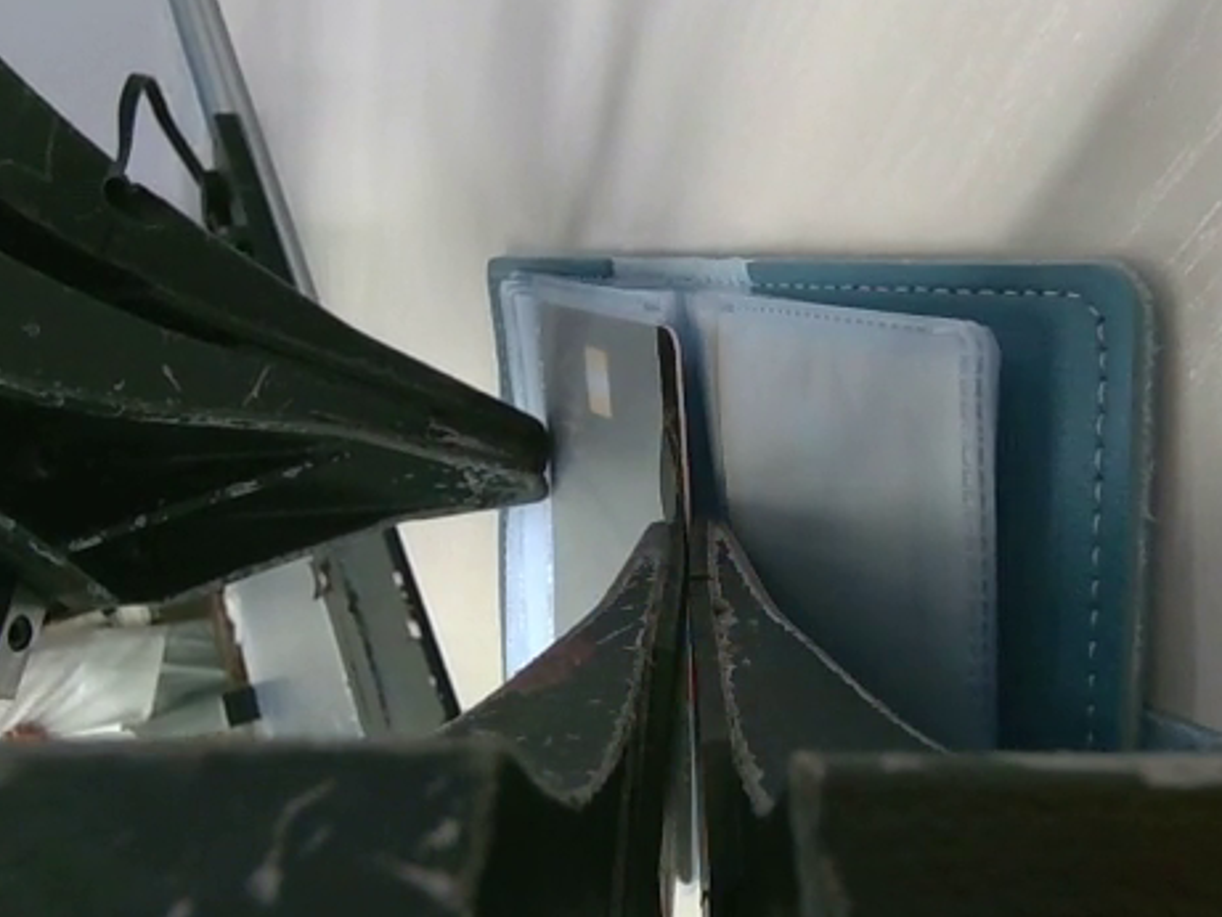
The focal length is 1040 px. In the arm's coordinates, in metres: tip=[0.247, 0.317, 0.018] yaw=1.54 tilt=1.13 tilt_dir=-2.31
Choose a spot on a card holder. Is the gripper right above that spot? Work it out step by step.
Card holder: pixel (1077, 526)
Spot straight below the gripper: (729, 533)
Gap right in the picture ~ 0.062 m
Gap up in the picture ~ 0.022 m
Picture right, in the arm's axes = (cos(yaw), sin(yaw)) = (cos(1.54), sin(1.54)) = (0.031, 1.000)
Picture up, in the arm's axes = (-sin(yaw), cos(yaw)) = (-1.000, 0.031)
Move = gap right * picture right + gap up * picture up = 0.062 * (0.031, 1.000) + 0.022 * (-1.000, 0.031) = (-0.020, 0.063) m
New position = tip + move = (0.247, 0.317) + (-0.020, 0.063) = (0.227, 0.380) m
Distance to move = sqrt((-0.020)**2 + 0.063**2) = 0.066 m
Lined up (within 0.02 m)? 0.066 >= 0.02, so no
